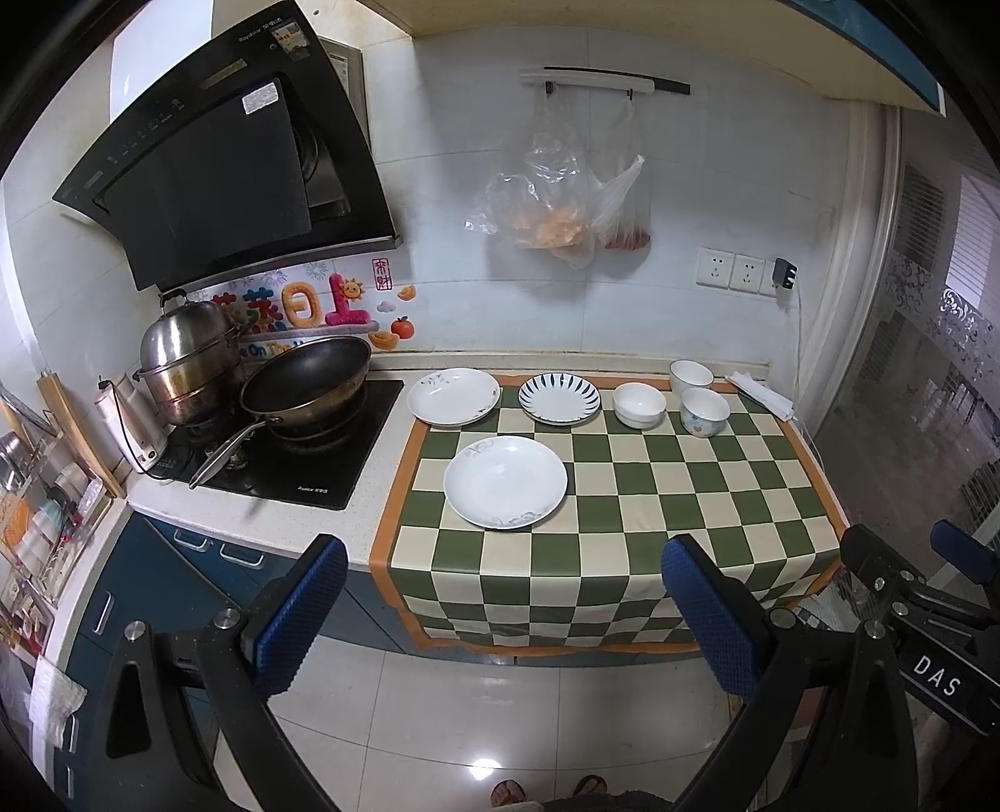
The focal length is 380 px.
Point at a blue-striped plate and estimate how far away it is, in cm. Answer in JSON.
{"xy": [557, 398], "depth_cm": 86.6}
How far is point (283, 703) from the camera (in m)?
0.930
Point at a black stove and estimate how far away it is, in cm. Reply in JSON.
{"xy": [314, 469], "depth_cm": 71.4}
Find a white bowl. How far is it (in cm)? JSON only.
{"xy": [703, 407], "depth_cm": 75.9}
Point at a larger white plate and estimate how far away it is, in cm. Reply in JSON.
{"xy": [501, 483], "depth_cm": 68.1}
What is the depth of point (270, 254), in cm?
70.3
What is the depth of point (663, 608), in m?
0.587
